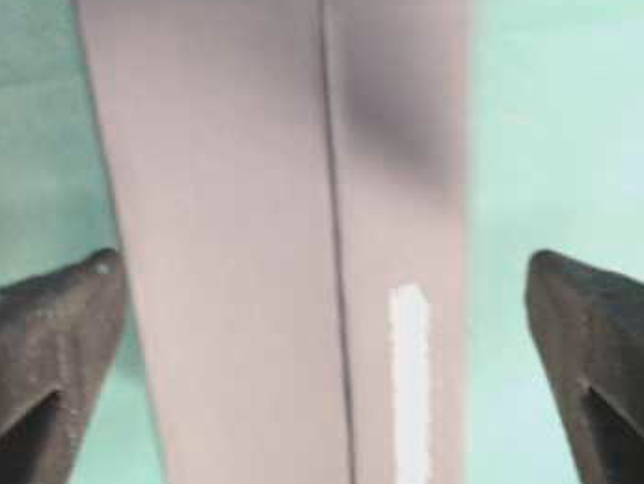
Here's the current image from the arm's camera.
closest between the spot at (203, 272) and the spot at (328, 479) = spot at (203, 272)
camera-nearest of the spot at (2, 0) and the spot at (427, 187) = spot at (427, 187)
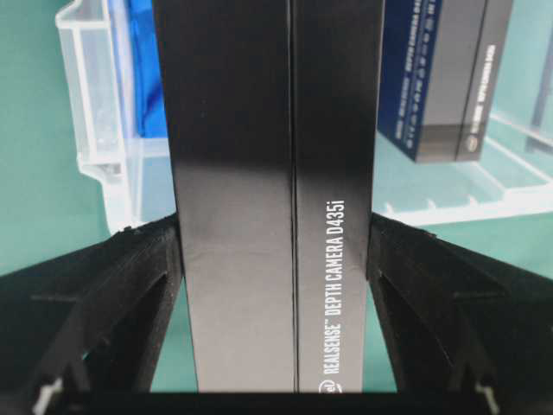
closest between the spot at (102, 162) and the spot at (360, 231) = spot at (360, 231)
camera-nearest of the spot at (344, 176) and the spot at (502, 186) = spot at (344, 176)
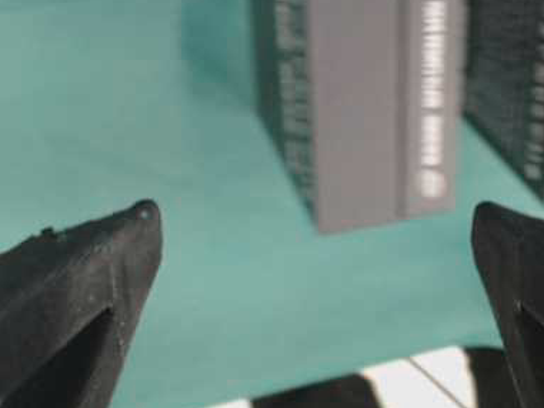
closest between the spot at (286, 330) and the spot at (187, 80) = spot at (187, 80)
camera-nearest of the spot at (291, 340) and the spot at (69, 39) = spot at (69, 39)
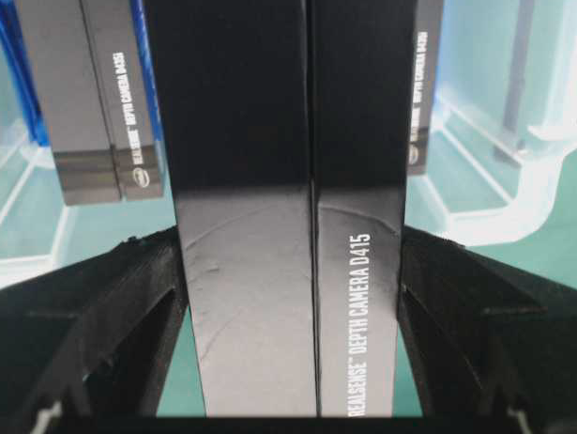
closest between the spot at (211, 324) and the spot at (90, 129) = spot at (211, 324)
camera-nearest of the spot at (375, 110) and the spot at (386, 299) = spot at (375, 110)
